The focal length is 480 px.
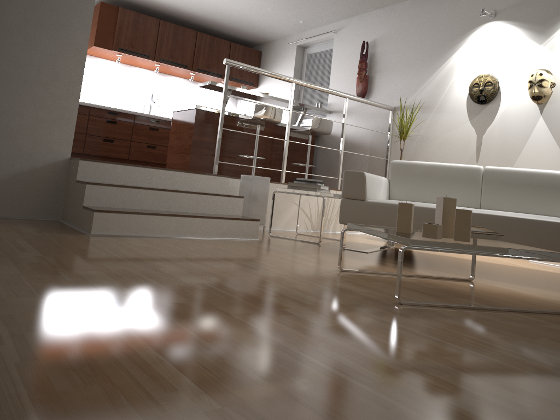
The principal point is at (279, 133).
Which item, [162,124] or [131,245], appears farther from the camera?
[162,124]

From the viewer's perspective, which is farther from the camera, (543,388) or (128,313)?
(128,313)

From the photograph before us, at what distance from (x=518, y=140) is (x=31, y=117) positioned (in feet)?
13.4

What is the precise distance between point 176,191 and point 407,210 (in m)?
1.80

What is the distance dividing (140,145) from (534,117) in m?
4.98

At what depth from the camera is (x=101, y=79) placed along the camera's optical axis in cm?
715

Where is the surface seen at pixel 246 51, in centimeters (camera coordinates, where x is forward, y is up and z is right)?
(797, 137, -56)

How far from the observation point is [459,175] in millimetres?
3734

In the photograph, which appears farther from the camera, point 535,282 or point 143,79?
point 143,79

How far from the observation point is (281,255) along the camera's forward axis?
9.32 feet

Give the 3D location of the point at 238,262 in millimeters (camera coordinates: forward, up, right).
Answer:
(2411, -651, -208)

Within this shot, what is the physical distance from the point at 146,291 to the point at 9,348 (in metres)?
0.63

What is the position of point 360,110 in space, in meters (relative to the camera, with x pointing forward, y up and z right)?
(6.11, 0.29, 1.02)

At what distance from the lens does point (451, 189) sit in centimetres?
371

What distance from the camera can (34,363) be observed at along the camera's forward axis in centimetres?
93

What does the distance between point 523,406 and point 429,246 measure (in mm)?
912

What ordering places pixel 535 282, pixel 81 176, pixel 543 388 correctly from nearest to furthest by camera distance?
pixel 543 388
pixel 535 282
pixel 81 176

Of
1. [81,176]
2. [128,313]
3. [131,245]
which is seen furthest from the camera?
[81,176]

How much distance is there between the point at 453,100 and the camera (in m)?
5.05

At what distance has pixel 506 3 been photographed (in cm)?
474

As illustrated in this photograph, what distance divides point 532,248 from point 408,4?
4178 mm

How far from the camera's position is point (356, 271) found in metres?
2.51

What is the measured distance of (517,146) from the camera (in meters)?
4.43
